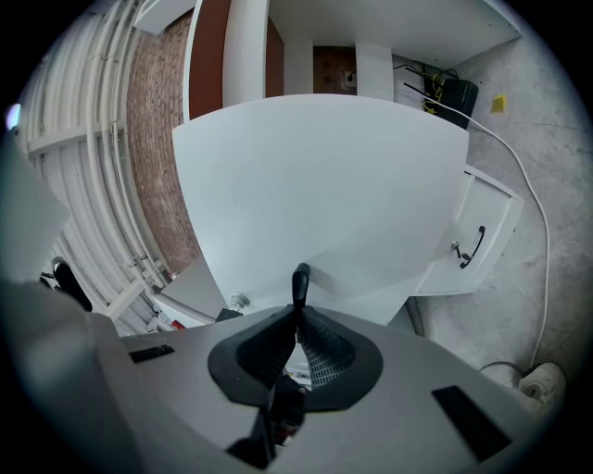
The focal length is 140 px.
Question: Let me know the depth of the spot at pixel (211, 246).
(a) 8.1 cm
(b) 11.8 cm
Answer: b

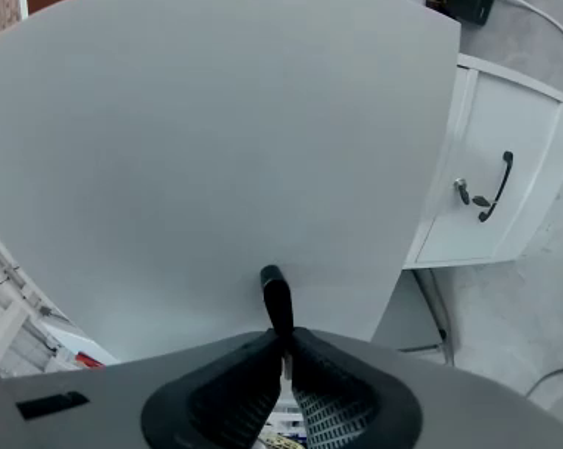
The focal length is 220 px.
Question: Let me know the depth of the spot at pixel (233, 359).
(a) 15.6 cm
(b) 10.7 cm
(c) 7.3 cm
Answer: c

